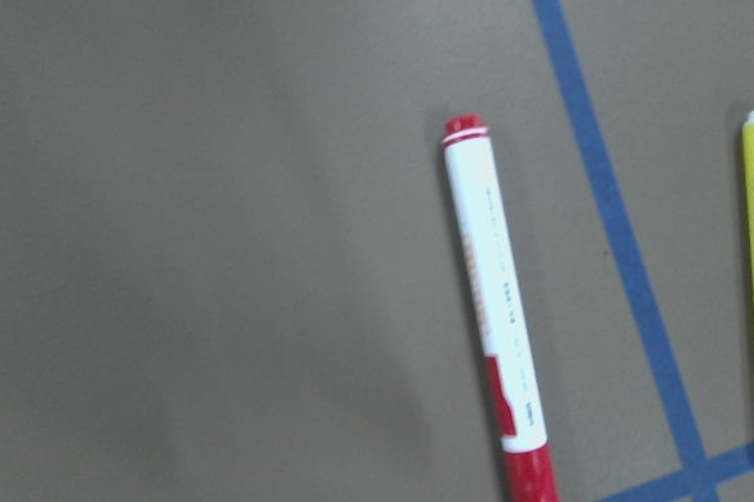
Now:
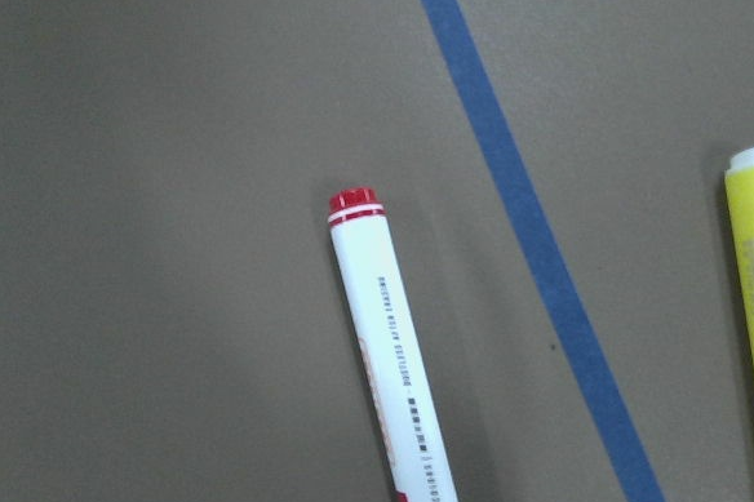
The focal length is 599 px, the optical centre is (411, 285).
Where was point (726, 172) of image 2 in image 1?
[744, 123]
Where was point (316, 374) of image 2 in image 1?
[424, 263]
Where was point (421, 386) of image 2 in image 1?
[512, 274]
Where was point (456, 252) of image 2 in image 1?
[536, 173]
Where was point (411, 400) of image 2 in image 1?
[505, 284]
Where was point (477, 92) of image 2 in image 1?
[559, 45]
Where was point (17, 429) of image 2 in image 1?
[178, 295]
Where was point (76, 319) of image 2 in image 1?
[230, 207]
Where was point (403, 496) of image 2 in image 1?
[492, 358]
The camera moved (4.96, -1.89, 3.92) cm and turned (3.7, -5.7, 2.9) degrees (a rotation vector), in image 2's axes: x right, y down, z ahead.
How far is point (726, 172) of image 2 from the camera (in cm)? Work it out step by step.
Same point in image 1: (744, 123)
Lens distortion: small
Without the rotation = (744, 123) rotated by (-3.7, 5.7, -2.9) degrees = (812, 136)
Parallax in x = 812 - 726 = 86 px
Pixels from centre = 812 - 411 = 401 px
Depth = (focal length · move right - pixels from centre · move ahead) / parallax = (599 · 4.96 - 401 · 3.92) / 86 = (2971.04 - 1571.92) / 86 = 1399.12 / 86 = 16.3 cm
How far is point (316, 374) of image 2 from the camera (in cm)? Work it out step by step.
Same point in image 1: (424, 263)
Lens distortion: small
Without the rotation = (424, 263) rotated by (-3.7, 5.7, -2.9) degrees = (484, 300)
Parallax in x = 484 - 316 = 168 px
Pixels from centre = 484 - 411 = 73 px
Depth = (focal length · move right - pixels from centre · move ahead) / parallax = (599 · 4.96 - 73 · 3.92) / 168 = (2971.04 - 286.16) / 168 = 2684.88 / 168 = 16.0 cm
